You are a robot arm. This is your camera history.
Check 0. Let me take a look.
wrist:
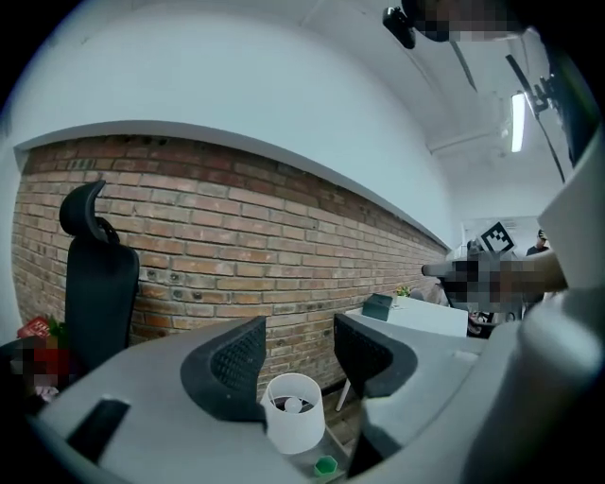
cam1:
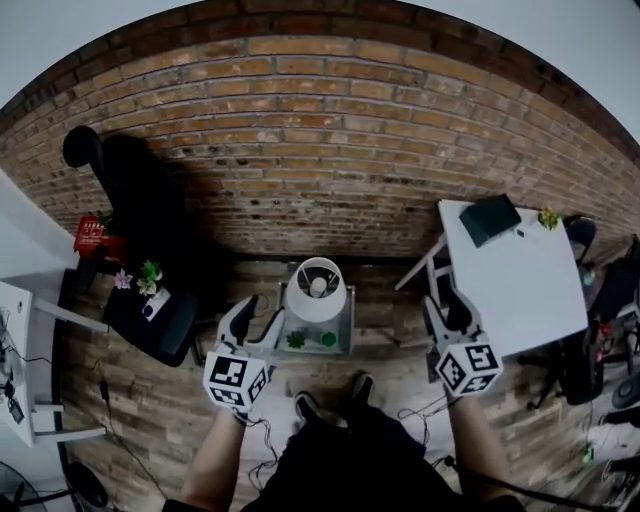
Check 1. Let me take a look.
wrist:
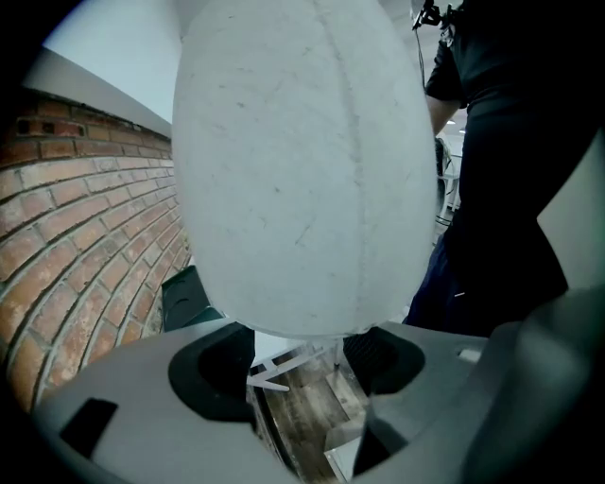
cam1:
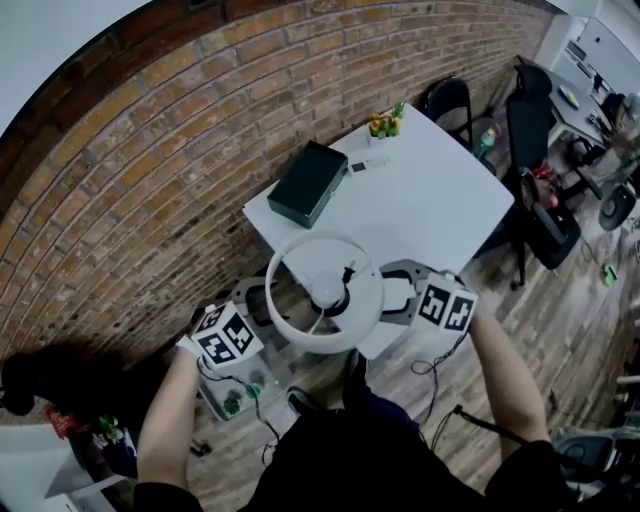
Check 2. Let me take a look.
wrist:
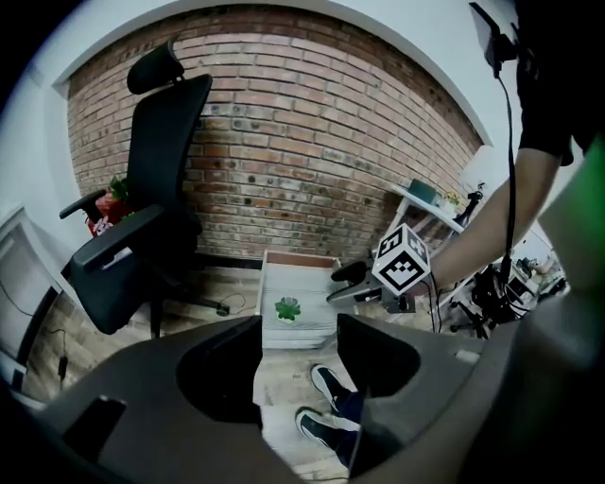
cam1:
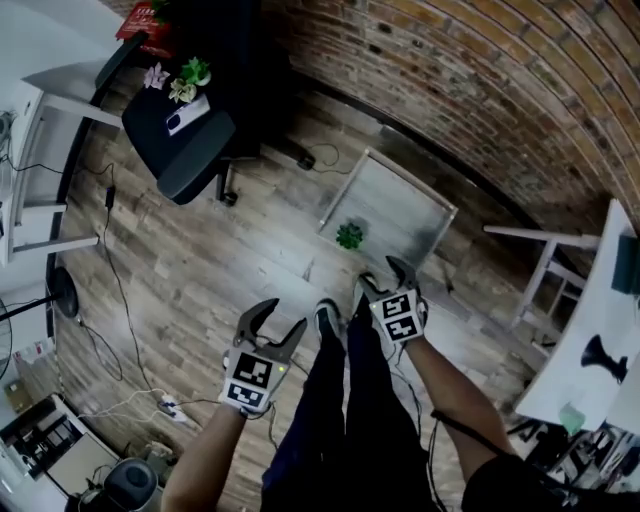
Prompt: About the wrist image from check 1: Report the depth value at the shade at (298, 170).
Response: 3.5 cm

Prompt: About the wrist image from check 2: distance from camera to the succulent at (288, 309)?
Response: 38.8 cm

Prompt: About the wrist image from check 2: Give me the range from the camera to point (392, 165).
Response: 66.2 cm

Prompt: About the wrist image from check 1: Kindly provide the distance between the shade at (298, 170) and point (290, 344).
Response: 32.1 cm

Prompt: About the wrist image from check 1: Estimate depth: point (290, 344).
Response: 26.0 cm

